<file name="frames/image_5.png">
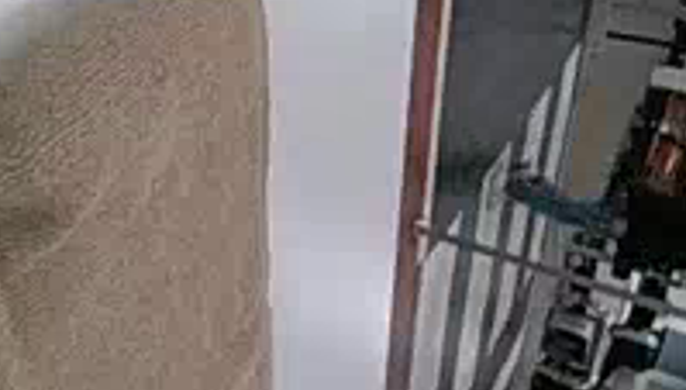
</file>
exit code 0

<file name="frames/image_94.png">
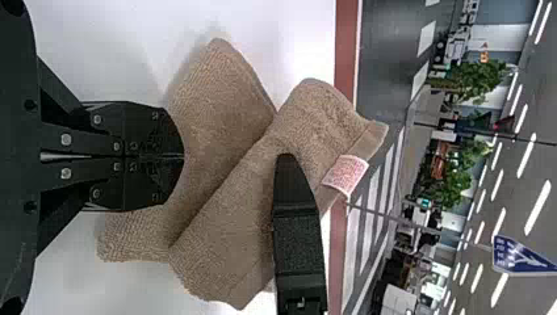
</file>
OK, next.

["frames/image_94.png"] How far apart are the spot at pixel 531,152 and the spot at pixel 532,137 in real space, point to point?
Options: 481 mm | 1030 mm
481 mm
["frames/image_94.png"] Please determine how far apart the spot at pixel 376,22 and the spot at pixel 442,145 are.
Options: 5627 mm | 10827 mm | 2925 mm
10827 mm
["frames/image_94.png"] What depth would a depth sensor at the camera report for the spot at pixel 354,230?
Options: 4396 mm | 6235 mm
4396 mm
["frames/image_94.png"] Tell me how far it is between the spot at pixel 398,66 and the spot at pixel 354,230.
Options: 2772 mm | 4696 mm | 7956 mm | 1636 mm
2772 mm
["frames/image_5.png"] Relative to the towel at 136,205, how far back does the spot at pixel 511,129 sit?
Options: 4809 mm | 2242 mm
4809 mm
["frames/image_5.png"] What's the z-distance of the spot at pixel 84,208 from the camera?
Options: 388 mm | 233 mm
233 mm
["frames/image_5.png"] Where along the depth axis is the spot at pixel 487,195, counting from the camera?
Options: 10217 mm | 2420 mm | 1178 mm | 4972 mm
4972 mm
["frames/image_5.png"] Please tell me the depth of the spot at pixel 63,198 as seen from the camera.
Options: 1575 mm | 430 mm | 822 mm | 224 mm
224 mm
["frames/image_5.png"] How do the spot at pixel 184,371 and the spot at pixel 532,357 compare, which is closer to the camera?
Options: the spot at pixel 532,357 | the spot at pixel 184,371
the spot at pixel 184,371
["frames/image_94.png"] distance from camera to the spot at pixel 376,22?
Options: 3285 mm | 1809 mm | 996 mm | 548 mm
3285 mm
